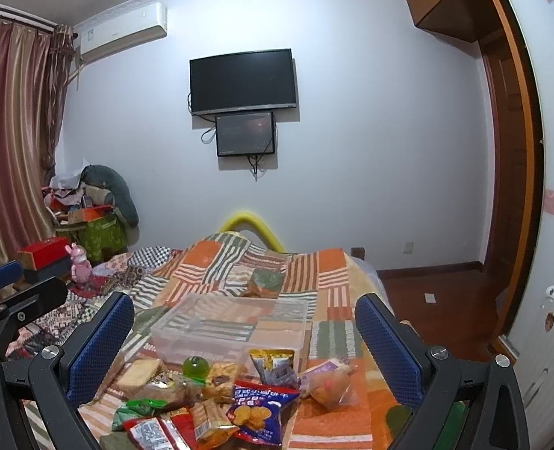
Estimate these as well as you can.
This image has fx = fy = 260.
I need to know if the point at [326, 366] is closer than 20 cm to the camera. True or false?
false
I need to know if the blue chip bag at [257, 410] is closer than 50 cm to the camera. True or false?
true
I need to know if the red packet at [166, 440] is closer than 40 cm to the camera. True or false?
true
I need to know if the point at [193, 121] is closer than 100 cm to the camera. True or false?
false
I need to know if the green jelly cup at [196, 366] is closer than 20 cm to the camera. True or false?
false
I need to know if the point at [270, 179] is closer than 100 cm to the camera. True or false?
false
